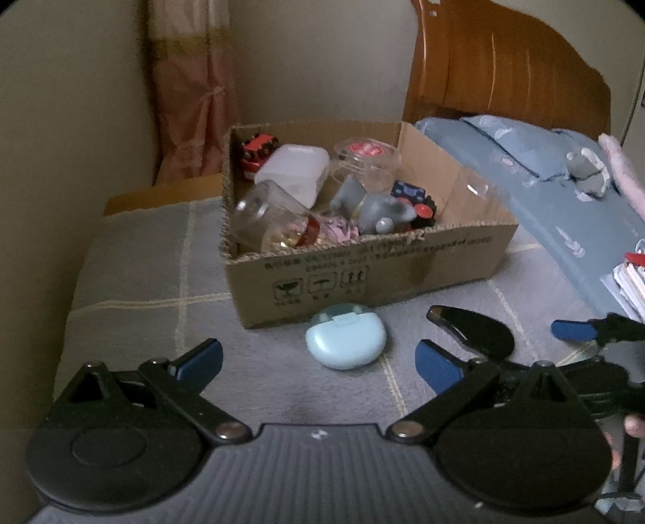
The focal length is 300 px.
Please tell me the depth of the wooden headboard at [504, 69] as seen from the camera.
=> Roughly 35.1 inches from the viewpoint.
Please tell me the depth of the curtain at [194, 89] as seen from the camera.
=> Roughly 25.4 inches from the viewpoint.
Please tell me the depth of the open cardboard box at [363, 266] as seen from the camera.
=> Roughly 8.2 inches from the viewpoint.
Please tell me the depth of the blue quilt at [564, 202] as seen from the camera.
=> Roughly 26.6 inches from the viewpoint.
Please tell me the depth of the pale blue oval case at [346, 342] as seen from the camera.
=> Roughly 8.0 inches from the viewpoint.
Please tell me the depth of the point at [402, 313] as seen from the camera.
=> Roughly 9.8 inches from the viewpoint.
